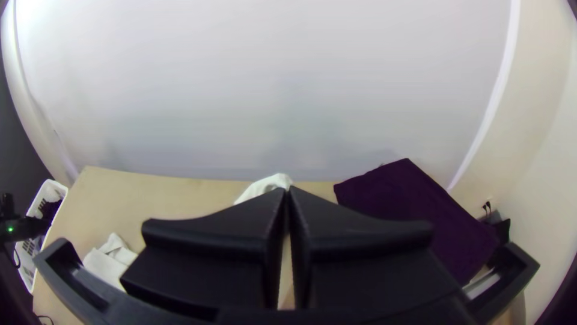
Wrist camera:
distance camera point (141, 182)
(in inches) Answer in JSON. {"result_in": 18.8}
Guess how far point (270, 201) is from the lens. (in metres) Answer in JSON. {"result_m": 0.078}
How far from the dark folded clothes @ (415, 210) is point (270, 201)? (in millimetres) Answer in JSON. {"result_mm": 328}
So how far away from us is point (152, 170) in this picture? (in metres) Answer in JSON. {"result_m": 0.616}
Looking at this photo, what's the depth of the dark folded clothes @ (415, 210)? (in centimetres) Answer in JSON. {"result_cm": 29.3}
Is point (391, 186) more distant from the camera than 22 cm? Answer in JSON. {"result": true}
